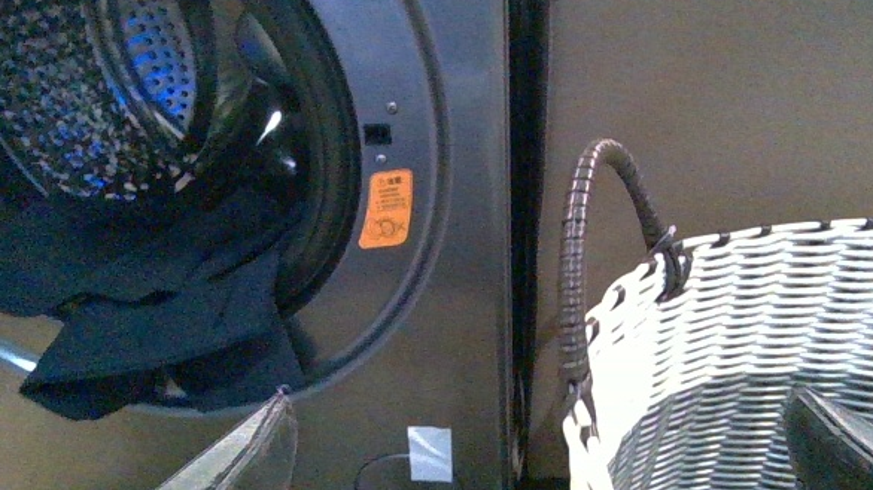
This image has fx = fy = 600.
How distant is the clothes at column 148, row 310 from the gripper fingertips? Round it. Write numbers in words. seventeen inches
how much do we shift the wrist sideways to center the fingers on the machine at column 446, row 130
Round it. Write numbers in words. one inch to the left
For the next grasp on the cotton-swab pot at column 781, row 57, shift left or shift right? no cotton-swab pot visible
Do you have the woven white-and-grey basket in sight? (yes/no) yes
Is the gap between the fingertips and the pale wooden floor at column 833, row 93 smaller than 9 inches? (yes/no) no pale wooden floor in view
